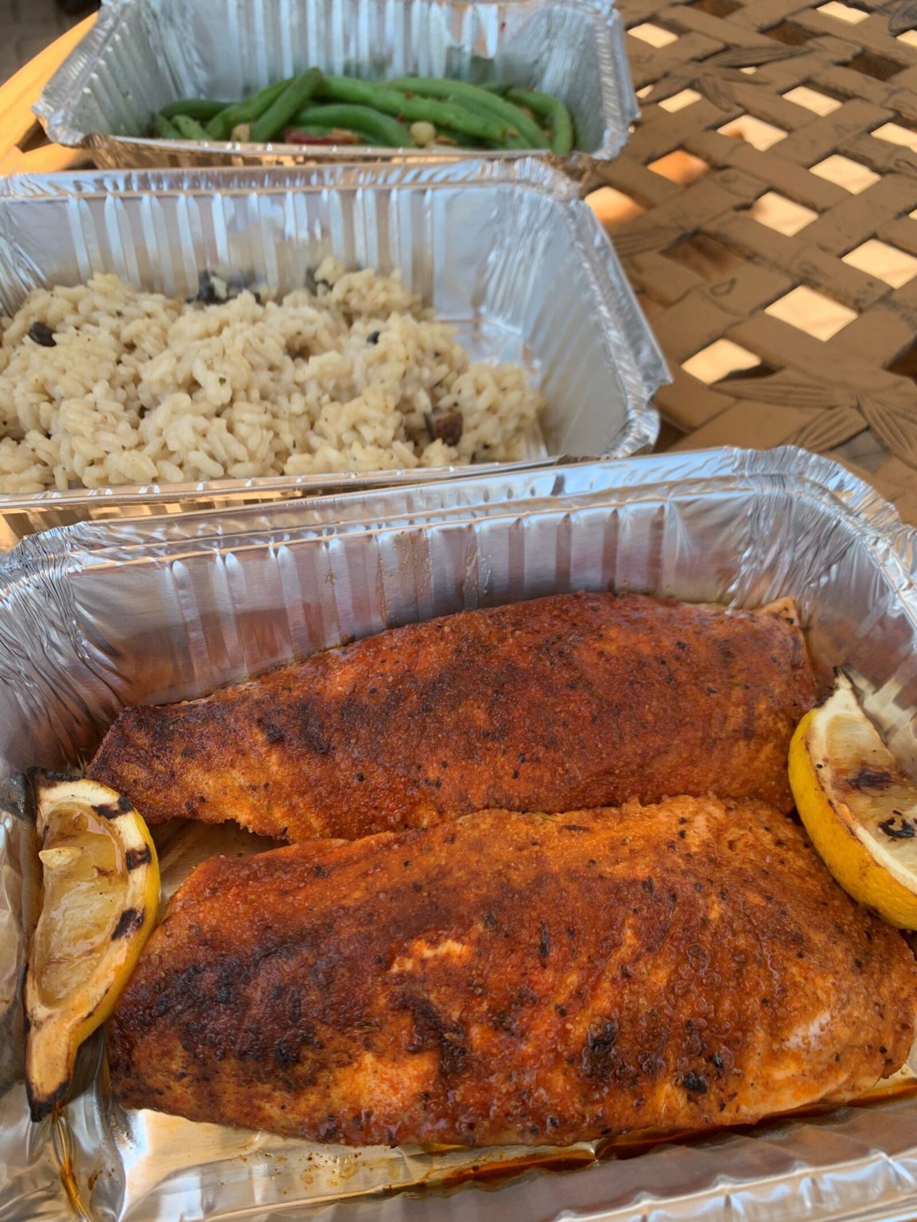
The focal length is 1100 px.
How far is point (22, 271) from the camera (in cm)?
35.0
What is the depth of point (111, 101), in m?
0.41
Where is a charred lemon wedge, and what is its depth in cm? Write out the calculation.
Location: (82, 924)
Opposite edges: (46, 1115), (104, 787)
Size in pixels = sqrt((104 - 46)^2 + (1115 - 787)^2) = 333 px
Physical size: about 6.6 cm
Depth = focal length * physical size / size in pixels = 1100 * 6.6 / 333 = 21.8 cm
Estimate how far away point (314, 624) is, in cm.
26.2
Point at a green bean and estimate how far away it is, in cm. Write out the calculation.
Location: (411, 106)
Opposite edges: (321, 85), (504, 131)
Size in pixels = sqrt((504 - 321)^2 + (131 - 85)^2) = 189 px
Physical size: about 7.2 cm
Depth = focal length * physical size / size in pixels = 1100 * 7.2 / 189 = 41.9 cm
